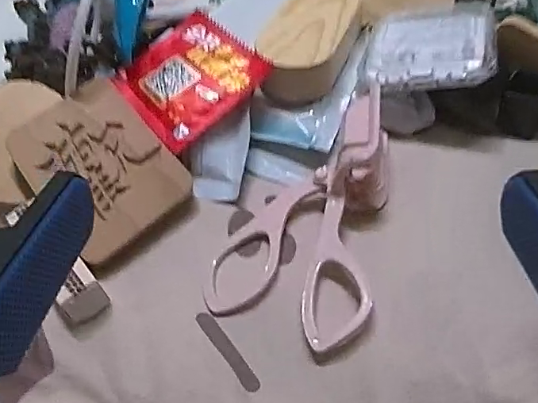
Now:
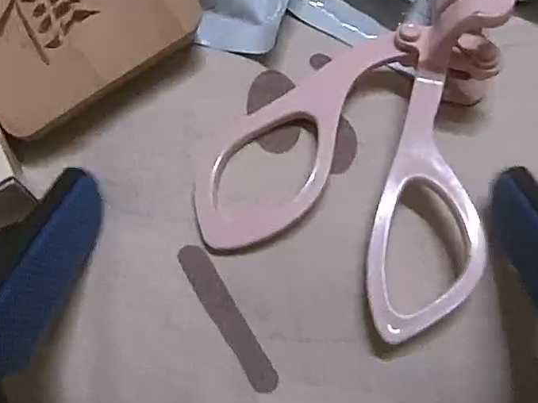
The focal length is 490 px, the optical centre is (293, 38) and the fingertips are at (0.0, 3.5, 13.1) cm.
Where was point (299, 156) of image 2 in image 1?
[261, 257]
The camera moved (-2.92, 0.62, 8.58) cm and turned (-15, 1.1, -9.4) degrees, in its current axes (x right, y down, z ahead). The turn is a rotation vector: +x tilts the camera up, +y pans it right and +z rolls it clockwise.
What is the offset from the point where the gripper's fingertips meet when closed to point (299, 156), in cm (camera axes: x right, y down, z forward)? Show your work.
Same point in image 1: (261, 257)
Lens distortion: too large to triangulate
Depth by eye ≈ 12.1 cm
Right of the camera = (x - centre x) · depth / focal length = (299 - 293) · 12.1 / 490 = 0.1 cm
Down from the camera = (y - centre y) · depth / focal length = (156 - 38) · 12.1 / 490 = 2.9 cm
Offset = (right, down, depth) - fingertips = (0.1, 2.9, 12.1) - (0.0, 3.5, 13.1) = (0.1, -0.6, -1.0) cm
If I closed now, would that point be between the fingertips? yes
